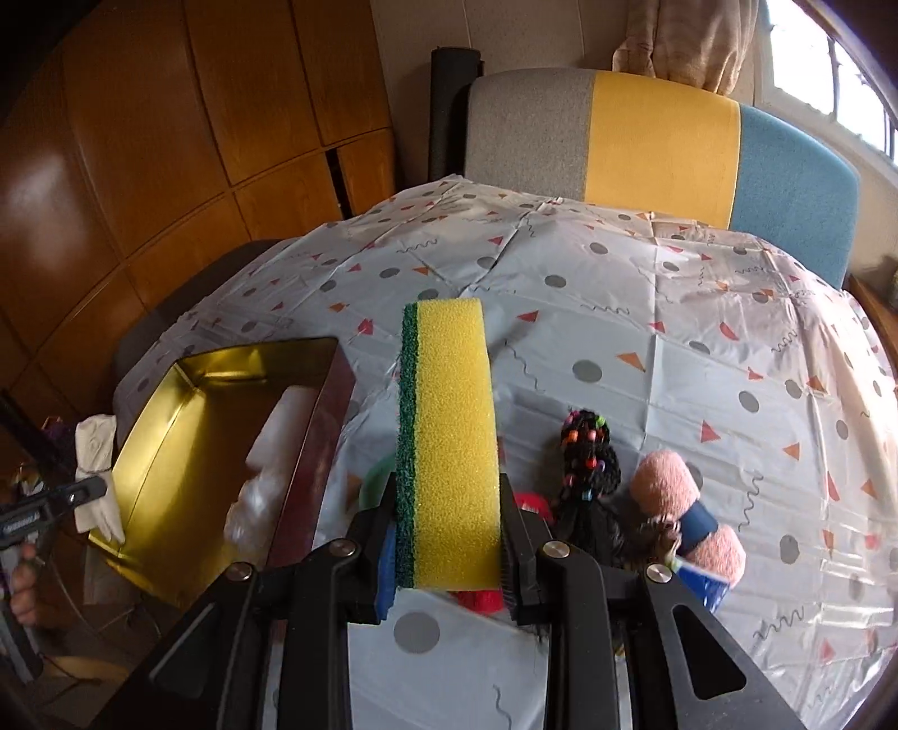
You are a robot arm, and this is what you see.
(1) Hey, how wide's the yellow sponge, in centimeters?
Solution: Around 2.9cm, I'd say.
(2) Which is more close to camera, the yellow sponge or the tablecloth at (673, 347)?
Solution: That's the yellow sponge.
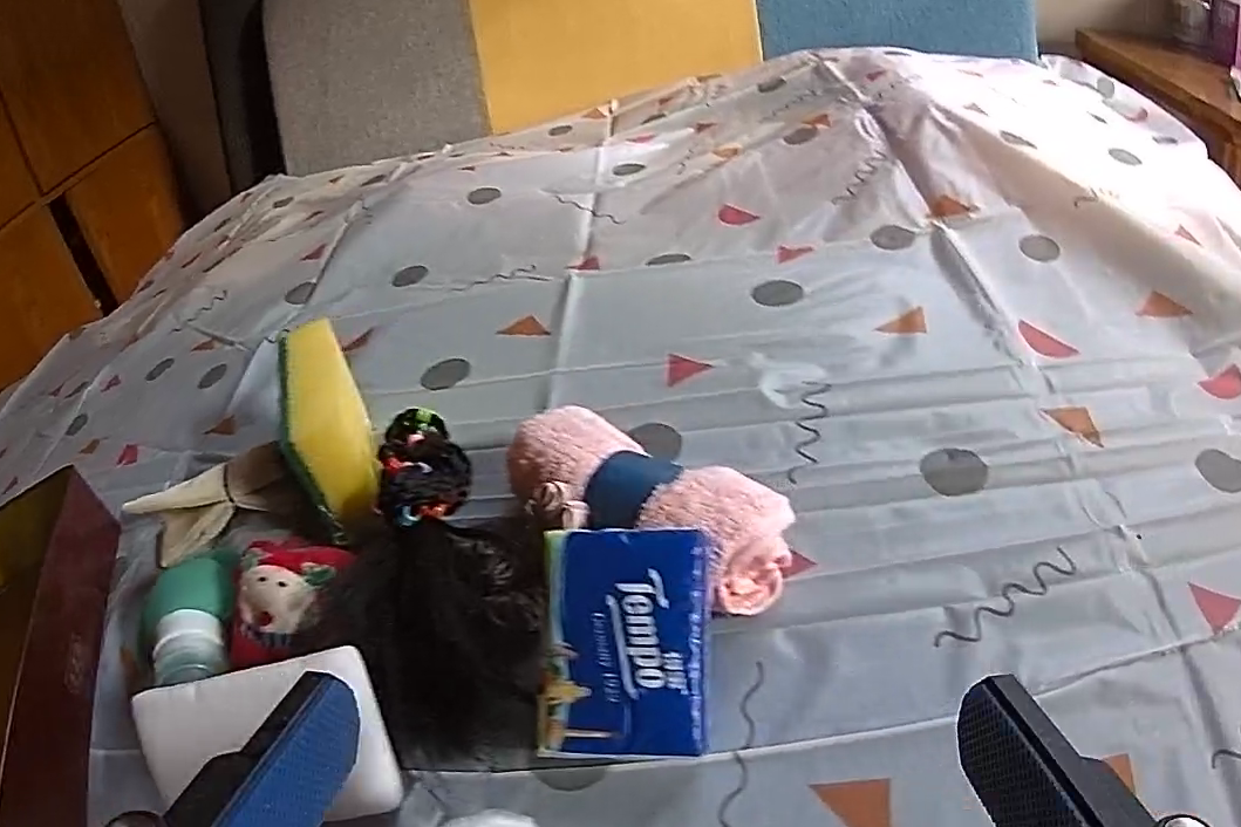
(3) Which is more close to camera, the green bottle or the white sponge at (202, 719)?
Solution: That's the white sponge.
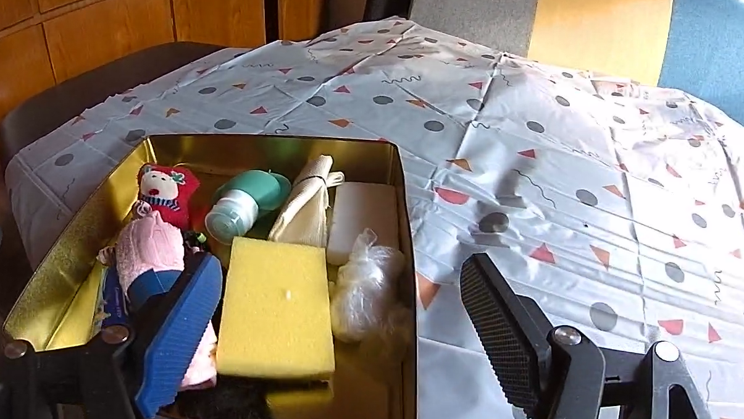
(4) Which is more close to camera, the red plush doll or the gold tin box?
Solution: That's the gold tin box.
